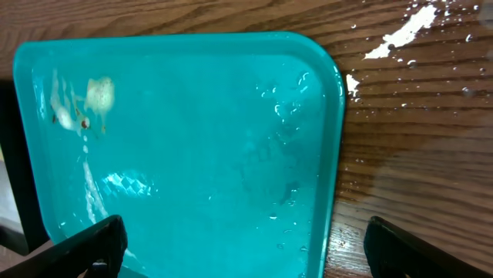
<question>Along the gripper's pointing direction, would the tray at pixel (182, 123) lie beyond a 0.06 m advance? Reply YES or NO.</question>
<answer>YES.</answer>
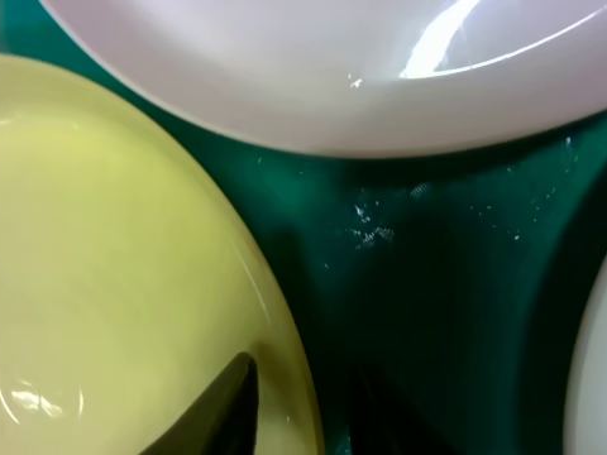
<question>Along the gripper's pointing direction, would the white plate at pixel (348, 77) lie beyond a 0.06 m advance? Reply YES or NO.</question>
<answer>NO.</answer>
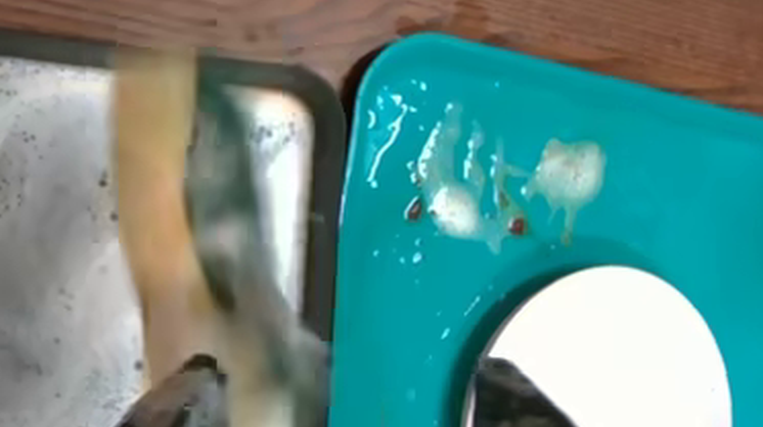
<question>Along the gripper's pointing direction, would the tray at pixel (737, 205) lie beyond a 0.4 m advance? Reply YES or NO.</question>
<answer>NO.</answer>
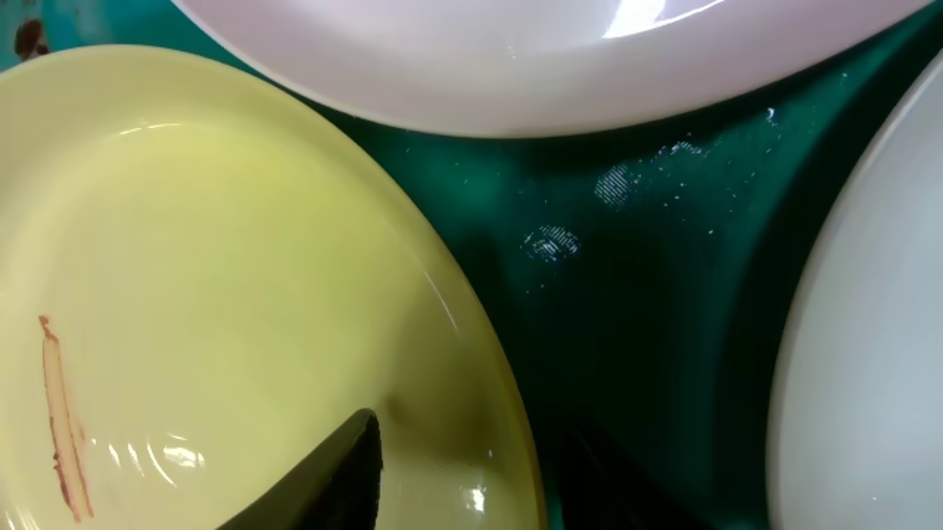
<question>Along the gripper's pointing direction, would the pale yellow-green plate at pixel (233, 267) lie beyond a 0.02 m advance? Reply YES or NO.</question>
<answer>YES.</answer>
